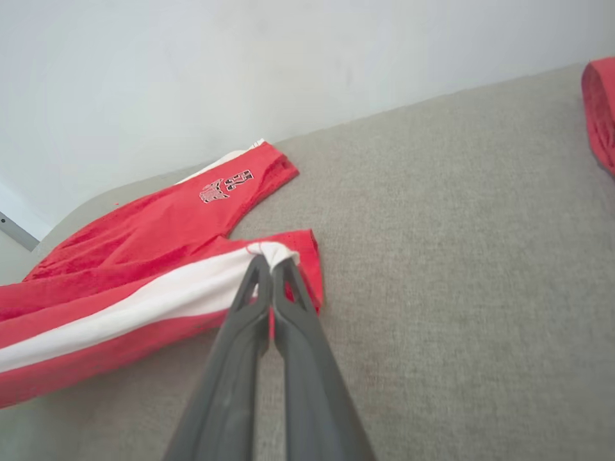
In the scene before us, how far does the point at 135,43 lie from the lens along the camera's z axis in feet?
1.712

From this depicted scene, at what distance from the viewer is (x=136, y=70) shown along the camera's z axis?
55.3cm

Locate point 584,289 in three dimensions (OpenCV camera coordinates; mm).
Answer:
(127, 27, 148)

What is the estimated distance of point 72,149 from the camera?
2.348 feet

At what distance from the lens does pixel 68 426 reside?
0.670 ft

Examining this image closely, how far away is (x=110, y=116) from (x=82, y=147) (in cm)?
14.8

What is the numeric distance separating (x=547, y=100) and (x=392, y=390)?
26.3 cm

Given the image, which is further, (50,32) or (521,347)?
(50,32)

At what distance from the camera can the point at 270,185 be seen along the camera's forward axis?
0.318 meters

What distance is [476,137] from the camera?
0.263m

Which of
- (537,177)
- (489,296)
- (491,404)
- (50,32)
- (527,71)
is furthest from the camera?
(50,32)

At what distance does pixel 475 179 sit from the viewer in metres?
0.225

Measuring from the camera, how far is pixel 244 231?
0.941 ft

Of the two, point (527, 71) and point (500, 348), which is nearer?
point (500, 348)

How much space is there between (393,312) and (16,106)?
0.929 metres

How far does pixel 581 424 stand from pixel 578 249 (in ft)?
0.278

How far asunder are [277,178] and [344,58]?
25.7cm

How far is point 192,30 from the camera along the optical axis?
0.491 metres

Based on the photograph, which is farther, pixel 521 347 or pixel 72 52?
pixel 72 52

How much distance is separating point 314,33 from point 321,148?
0.208m

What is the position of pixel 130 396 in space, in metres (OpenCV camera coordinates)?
(-0.124, 0.116, 0.201)

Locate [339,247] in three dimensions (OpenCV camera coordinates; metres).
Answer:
(0.022, 0.012, 0.225)

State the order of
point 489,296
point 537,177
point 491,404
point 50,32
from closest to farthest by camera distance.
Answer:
point 491,404 < point 489,296 < point 537,177 < point 50,32
